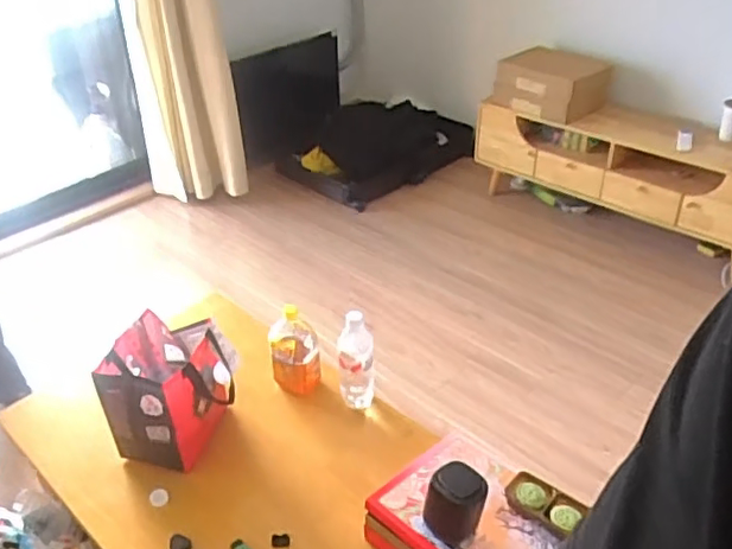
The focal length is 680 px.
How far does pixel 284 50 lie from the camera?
2.55m

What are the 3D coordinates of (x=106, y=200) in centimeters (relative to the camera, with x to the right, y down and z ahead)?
(-92.9, -26.3, 239.7)

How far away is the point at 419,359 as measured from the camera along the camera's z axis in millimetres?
1998

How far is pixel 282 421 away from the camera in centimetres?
132.7

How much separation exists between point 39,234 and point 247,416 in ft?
4.42

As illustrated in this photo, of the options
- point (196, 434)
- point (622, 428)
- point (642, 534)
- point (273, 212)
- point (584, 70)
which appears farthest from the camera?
point (273, 212)

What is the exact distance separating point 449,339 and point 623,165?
2.758 feet

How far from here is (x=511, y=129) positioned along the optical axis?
7.834 ft

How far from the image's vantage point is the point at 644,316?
2.18m

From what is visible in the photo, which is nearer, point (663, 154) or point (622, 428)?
point (622, 428)

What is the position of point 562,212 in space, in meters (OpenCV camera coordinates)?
(0.726, -0.227, 2.588)

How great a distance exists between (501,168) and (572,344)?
0.80 meters

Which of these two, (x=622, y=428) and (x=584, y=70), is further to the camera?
(x=584, y=70)

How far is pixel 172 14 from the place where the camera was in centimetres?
257.0

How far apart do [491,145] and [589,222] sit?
1.589 ft

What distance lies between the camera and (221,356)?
1235mm

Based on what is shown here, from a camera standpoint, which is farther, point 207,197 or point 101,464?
point 207,197

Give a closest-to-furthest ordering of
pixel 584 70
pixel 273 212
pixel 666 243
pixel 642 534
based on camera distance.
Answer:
1. pixel 642 534
2. pixel 584 70
3. pixel 666 243
4. pixel 273 212

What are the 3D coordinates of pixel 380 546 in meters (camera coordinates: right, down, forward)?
(0.022, 0.432, 1.074)

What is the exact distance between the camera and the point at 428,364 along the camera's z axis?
1988 millimetres

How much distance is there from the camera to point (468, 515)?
0.99 metres

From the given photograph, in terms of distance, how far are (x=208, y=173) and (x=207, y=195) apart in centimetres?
9.0

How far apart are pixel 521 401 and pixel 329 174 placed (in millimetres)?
1184
